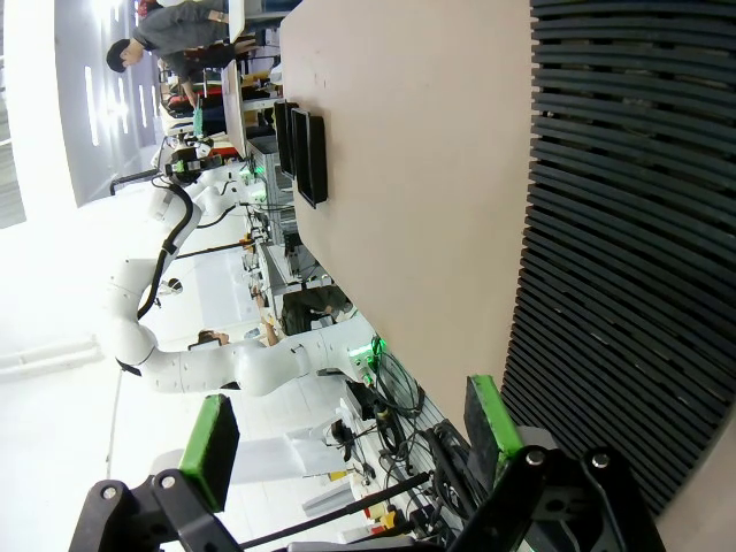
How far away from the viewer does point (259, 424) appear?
319.9 cm

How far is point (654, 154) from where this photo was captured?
169mm

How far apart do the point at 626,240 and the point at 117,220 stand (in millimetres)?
4068

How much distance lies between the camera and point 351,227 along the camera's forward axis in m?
0.705

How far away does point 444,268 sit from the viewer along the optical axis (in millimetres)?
443

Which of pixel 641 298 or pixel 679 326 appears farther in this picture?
pixel 641 298

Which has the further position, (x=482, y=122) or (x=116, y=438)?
(x=116, y=438)

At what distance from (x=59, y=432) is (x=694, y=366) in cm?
409.4

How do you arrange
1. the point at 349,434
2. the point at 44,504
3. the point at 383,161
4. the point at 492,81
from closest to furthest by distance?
the point at 492,81 < the point at 383,161 < the point at 349,434 < the point at 44,504

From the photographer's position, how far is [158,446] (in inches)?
114.18

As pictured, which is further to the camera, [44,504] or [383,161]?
[44,504]

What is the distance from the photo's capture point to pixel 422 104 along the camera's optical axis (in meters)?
0.401

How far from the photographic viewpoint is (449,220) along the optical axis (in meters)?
0.412

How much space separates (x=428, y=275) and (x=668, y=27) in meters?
0.373

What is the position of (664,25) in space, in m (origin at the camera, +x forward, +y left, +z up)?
(0.134, -0.141, 0.124)

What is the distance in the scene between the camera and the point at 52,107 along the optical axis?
271.1 centimetres

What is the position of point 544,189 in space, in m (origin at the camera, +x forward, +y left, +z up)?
(0.253, -0.116, 0.063)

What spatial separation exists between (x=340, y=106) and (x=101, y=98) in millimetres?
5025

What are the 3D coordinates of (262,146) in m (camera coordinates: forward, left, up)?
(2.518, 0.684, 0.884)

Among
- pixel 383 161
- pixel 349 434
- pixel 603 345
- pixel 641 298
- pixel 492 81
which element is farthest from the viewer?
pixel 349 434

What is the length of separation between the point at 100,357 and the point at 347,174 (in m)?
4.112

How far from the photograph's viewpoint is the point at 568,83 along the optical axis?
208 millimetres
